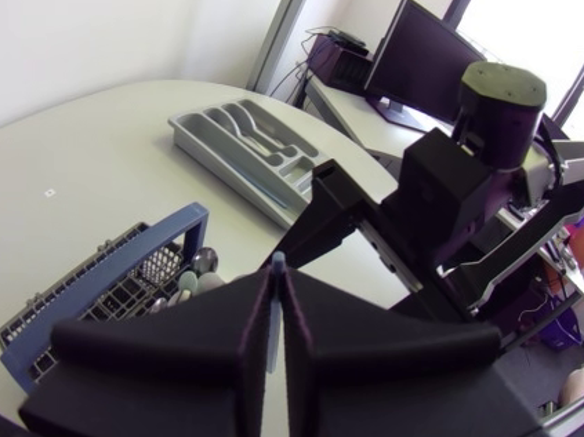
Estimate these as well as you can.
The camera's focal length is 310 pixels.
- closer to viewer the basket at (83, 302) vs the surface at (227, 31): The basket at (83, 302).
- direct distance the surface at (240, 137)–the basket at (83, 302): 607 millimetres.
- measured depth of the surface at (421, 86): 1266 millimetres.
- the surface at (24, 177)–the surface at (247, 42) distance: 1053 millimetres.
